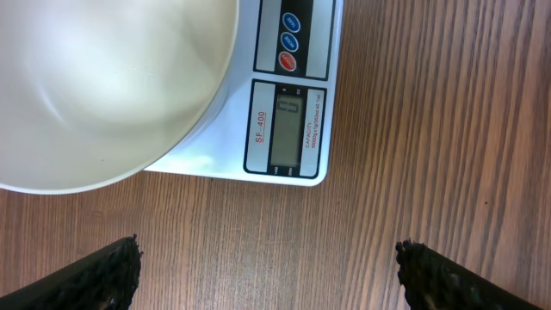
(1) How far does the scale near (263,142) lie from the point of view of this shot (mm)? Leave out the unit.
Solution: 202
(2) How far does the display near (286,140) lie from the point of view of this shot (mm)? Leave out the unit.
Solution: 204
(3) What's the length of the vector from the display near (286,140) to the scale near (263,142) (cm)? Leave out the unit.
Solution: 1.7
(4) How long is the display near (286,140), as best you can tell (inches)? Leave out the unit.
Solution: 2.0
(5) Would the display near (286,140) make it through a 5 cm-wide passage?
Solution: yep
